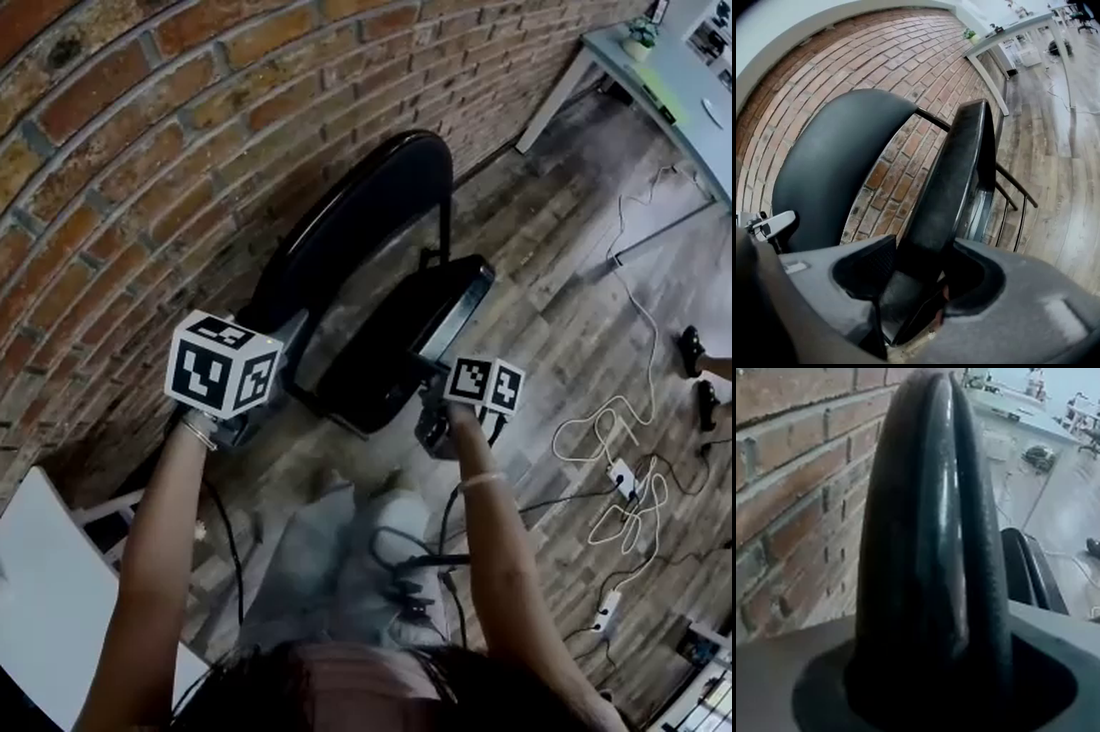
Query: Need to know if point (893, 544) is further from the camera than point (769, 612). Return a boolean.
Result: false
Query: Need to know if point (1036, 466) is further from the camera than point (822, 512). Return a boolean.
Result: true
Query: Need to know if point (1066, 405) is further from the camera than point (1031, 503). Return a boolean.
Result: true
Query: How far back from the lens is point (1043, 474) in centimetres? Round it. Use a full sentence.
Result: The distance from the camera to point (1043, 474) is 265 cm.
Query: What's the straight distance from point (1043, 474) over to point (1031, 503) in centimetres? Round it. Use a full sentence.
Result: The Euclidean distance from point (1043, 474) to point (1031, 503) measures 90 cm.
